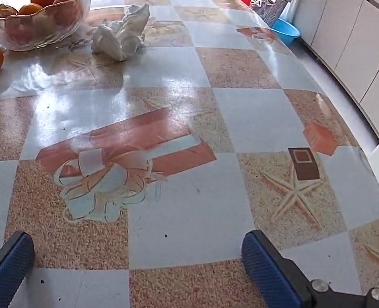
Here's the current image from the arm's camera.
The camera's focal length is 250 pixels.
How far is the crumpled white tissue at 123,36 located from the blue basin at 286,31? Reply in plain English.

Approximately 1.738 metres.

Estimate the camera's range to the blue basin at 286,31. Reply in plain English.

Its depth is about 1.532 metres.

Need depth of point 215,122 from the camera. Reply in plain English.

It's 0.164 metres away.

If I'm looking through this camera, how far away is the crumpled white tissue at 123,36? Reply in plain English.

Maybe 0.186 metres.

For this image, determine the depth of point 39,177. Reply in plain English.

About 0.118 metres.

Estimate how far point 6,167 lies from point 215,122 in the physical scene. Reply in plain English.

Estimated: 0.137 metres.

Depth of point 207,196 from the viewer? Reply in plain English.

Depth: 0.130 metres.

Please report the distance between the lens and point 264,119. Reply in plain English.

The camera is 0.174 metres from point 264,119.

